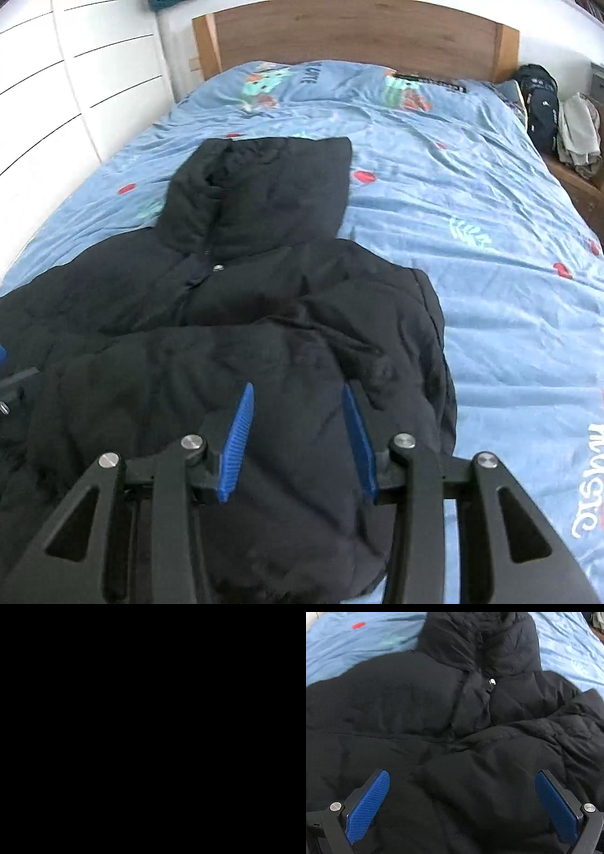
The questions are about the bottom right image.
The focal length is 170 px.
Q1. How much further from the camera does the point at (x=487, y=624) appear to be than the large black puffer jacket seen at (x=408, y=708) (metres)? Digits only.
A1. 0.040

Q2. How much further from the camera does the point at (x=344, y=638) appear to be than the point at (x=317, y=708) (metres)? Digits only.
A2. 0.146

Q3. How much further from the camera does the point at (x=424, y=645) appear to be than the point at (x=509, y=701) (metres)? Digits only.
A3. 0.051

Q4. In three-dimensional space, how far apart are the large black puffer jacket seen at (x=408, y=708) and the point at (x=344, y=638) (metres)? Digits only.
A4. 0.373

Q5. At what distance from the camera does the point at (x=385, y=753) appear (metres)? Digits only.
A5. 0.204

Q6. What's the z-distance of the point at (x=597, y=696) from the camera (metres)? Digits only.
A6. 0.220

